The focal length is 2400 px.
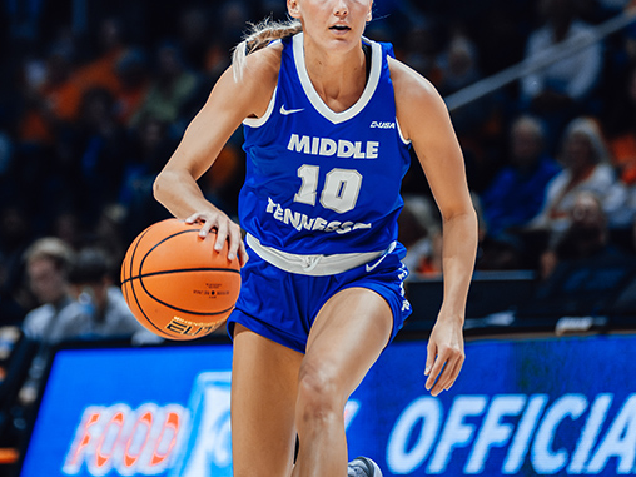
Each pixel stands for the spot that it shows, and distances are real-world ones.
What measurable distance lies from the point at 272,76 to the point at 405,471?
4.05 metres

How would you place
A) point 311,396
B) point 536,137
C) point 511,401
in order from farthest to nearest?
point 536,137 → point 511,401 → point 311,396

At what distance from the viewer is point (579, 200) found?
14086mm

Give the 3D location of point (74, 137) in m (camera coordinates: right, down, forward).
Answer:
(-2.36, -0.98, 23.27)

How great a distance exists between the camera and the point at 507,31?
20.3 meters

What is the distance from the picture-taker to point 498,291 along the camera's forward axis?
1306 centimetres

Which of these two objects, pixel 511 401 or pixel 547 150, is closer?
pixel 511 401

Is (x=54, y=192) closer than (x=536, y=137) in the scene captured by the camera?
No

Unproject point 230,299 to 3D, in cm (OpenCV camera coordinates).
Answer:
(-28, 20, 780)

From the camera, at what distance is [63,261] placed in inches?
685

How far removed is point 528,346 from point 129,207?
26.9 ft

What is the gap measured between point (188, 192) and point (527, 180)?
405 inches

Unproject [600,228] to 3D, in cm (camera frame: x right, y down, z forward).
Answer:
(164, -6, 1400)

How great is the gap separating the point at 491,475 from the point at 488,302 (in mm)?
2103

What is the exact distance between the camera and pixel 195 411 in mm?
12679

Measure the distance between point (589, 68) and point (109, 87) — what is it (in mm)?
7489

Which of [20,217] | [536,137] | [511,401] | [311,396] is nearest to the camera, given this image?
[311,396]

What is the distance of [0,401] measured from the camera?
15.7 metres

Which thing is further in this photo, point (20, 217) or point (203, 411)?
point (20, 217)

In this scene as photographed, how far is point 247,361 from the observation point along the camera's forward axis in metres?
8.03

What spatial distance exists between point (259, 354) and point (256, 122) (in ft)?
2.55

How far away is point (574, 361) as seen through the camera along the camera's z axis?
1102 cm

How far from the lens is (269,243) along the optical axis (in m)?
8.14
